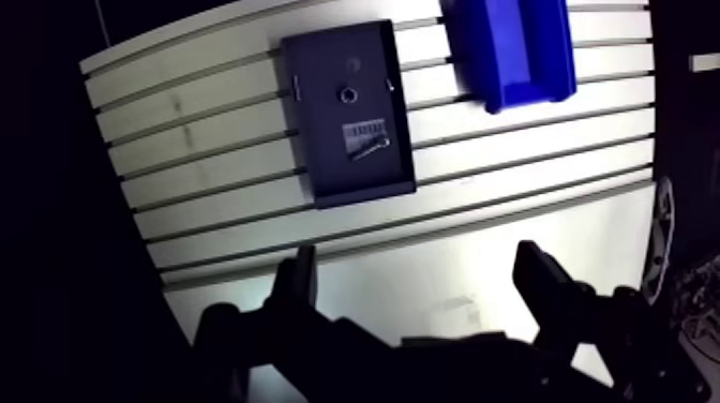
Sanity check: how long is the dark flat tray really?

It's about 8in long.

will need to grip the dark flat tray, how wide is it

roughly 6in

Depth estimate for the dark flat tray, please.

The depth is 19in.

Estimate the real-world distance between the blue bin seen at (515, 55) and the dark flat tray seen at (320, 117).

10in

